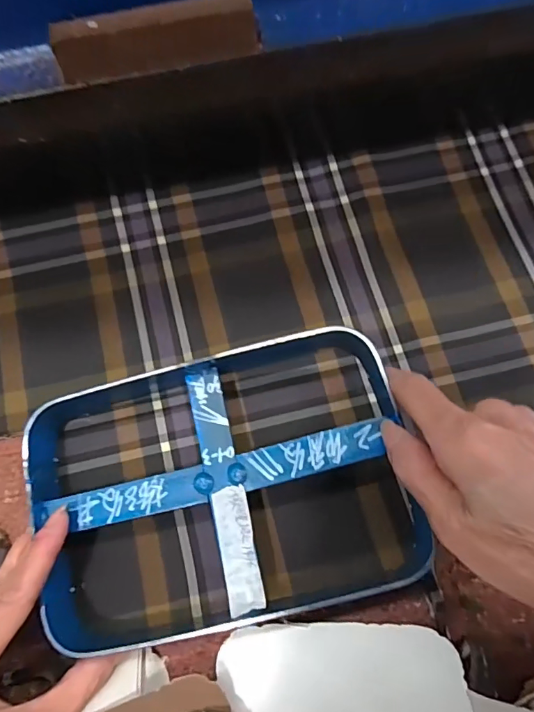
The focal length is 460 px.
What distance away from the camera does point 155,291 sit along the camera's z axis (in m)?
0.317

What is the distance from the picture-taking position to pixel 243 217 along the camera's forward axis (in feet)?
1.099

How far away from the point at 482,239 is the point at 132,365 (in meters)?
0.263

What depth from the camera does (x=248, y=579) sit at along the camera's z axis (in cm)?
23.0

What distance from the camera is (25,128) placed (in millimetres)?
235

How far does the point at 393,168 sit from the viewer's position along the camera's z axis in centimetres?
35.1

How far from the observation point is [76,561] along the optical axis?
0.264 m

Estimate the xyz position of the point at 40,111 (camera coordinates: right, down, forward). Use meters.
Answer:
(-0.115, -0.124, 0.228)

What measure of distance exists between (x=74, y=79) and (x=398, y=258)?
22.6 centimetres

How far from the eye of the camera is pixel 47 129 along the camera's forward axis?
0.238m

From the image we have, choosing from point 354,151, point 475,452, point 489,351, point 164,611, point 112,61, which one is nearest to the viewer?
point 475,452

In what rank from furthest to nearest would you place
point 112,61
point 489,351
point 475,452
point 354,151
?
1. point 354,151
2. point 489,351
3. point 112,61
4. point 475,452

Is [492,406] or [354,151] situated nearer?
[492,406]

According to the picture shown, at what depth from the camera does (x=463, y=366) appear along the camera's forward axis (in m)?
0.309

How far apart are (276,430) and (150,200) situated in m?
0.189

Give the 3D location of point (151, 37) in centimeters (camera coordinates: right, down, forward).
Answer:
(-5.4, -14.8, 21.3)

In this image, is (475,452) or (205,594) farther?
(205,594)

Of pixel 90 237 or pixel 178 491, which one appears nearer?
pixel 178 491

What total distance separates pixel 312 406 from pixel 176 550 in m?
0.122

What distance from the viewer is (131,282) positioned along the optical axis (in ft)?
1.046

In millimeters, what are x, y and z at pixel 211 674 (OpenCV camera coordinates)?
(-31, 179, 249)

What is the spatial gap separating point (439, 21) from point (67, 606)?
1.211 feet

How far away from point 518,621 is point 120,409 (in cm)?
26.9
